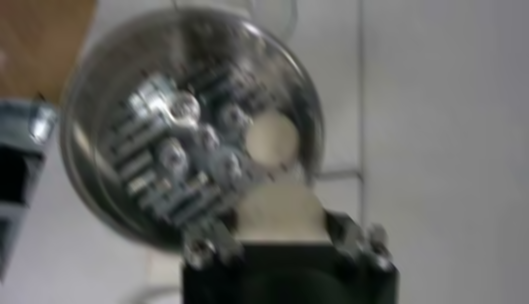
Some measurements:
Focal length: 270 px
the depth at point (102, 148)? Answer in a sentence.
Point (102, 148) sits about 34.6 cm away.
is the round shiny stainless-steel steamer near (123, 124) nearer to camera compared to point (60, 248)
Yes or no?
Yes
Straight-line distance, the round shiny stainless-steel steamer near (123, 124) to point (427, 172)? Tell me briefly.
About 44.9 cm, straight-line.
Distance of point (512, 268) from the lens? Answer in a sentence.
It's 29.3 cm away.
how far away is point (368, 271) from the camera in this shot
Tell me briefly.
Roughly 14.5 cm.
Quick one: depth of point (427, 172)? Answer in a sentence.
It's about 42.2 cm away.
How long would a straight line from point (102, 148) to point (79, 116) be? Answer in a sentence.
It's about 5.4 cm.
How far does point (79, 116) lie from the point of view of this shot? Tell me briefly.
30.5 cm.
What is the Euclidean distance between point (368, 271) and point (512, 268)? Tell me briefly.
Roughly 26.3 cm in a straight line.
